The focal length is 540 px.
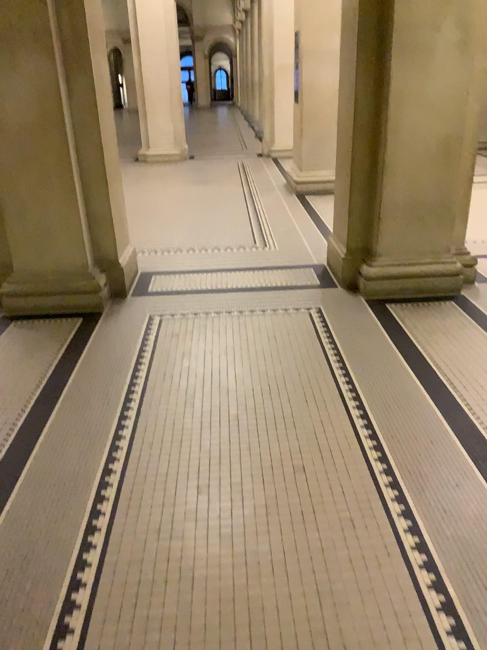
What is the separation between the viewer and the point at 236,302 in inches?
159

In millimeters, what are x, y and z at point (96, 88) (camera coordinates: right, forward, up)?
(-975, 3594, 1528)

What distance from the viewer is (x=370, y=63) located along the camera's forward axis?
3.61 m

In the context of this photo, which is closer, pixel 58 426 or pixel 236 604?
pixel 236 604

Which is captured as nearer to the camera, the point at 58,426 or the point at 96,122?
the point at 58,426

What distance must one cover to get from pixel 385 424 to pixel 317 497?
2.03 feet

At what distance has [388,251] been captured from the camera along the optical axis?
393cm

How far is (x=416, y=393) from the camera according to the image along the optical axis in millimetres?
2775

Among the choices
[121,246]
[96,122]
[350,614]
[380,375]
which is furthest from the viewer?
[121,246]

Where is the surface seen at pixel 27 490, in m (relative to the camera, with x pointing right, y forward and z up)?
(-0.87, 2.19, -0.70)

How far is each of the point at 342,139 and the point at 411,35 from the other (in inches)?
35.0

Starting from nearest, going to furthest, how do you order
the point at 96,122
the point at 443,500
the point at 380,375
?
the point at 443,500 < the point at 380,375 < the point at 96,122

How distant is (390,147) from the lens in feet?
12.0

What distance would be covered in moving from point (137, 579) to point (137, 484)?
473 mm

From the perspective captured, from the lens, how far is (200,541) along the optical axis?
75.4 inches

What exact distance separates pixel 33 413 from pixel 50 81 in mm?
2090

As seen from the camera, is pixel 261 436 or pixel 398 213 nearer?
pixel 261 436

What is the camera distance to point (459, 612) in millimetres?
1618

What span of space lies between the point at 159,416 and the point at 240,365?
645 mm

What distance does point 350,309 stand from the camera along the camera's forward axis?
3857mm

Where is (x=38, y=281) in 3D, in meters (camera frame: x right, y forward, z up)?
(-1.47, 3.87, 0.26)

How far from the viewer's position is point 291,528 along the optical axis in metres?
1.95

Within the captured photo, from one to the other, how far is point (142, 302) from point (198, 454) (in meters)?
1.92
